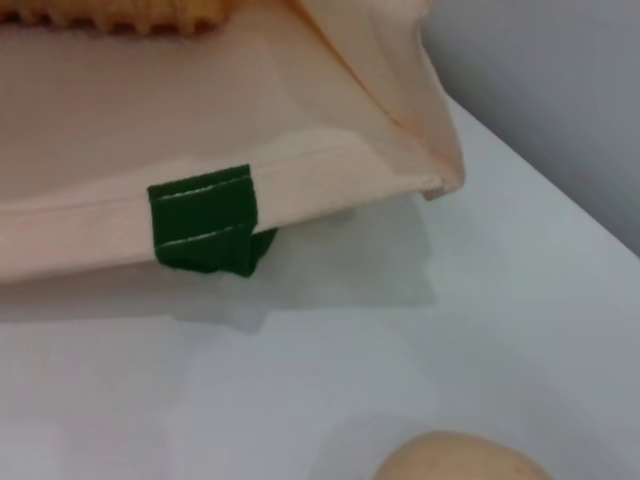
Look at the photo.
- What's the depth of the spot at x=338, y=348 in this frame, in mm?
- Looks like 215 millimetres.
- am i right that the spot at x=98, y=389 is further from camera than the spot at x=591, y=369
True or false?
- False
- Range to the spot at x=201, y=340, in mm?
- Depth: 207 millimetres.
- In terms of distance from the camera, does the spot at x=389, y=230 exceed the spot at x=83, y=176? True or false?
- True
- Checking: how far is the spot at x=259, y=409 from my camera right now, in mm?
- About 199 millimetres from the camera.
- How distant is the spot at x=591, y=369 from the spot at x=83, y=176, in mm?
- They're about 197 millimetres apart.
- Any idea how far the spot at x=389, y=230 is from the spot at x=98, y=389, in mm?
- Roughly 123 millimetres.
